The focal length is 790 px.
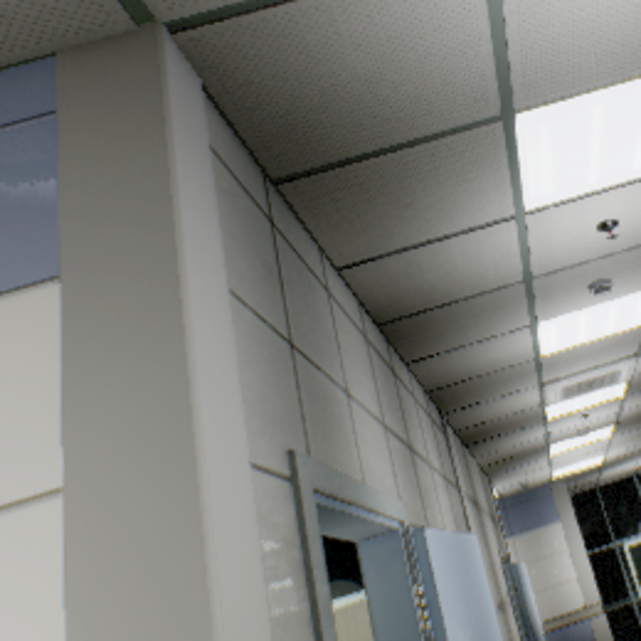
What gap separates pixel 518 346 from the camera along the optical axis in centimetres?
623

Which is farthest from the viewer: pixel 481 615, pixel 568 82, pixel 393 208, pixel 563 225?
pixel 481 615

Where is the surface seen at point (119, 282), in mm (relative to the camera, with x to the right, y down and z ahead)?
(-458, -111, 2054)

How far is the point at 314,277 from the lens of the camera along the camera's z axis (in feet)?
11.9

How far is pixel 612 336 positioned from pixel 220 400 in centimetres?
532

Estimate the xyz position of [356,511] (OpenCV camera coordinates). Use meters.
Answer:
(0.17, 0.69, 3.24)

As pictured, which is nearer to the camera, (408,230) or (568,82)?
(568,82)

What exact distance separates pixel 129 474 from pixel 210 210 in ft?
2.46

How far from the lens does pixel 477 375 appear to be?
6.84 m

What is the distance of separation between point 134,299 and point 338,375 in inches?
65.9

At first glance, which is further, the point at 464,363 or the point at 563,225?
the point at 464,363

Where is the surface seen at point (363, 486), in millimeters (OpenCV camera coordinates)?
(202, 631, 3373)

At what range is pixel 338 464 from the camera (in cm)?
318

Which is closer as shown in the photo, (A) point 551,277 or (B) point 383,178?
(B) point 383,178

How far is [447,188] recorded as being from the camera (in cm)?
353

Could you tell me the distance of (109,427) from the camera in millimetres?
1948

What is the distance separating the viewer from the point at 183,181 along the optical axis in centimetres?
216

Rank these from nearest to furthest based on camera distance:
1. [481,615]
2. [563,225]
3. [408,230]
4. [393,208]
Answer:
[393,208] → [408,230] → [563,225] → [481,615]

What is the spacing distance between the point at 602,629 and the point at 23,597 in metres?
14.7

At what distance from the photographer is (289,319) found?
9.82 ft

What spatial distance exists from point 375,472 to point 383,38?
82.7 inches

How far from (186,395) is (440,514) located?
13.5 ft

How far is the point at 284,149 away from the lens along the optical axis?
3004 mm
